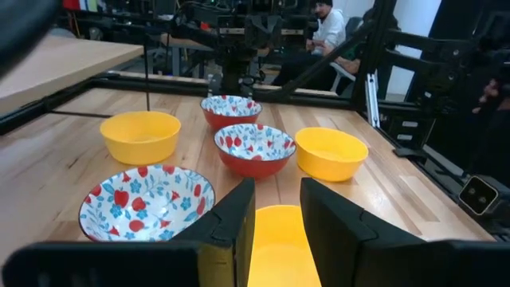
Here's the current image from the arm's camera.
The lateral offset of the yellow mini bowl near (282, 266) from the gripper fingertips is 1.5 cm to the right.
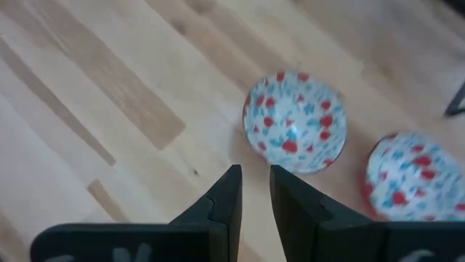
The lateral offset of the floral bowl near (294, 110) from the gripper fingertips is 6.9 cm to the right.
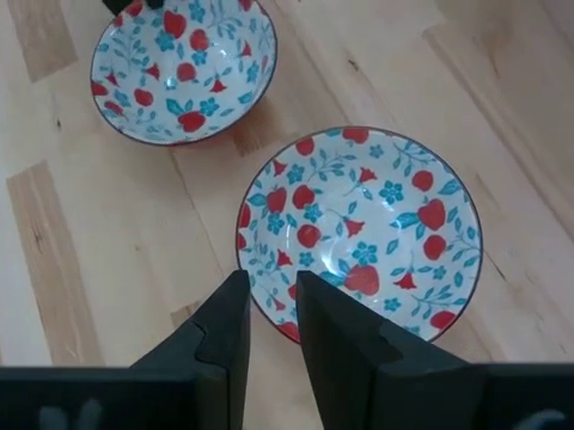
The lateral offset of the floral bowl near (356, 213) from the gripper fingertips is 6.5 cm to the right.
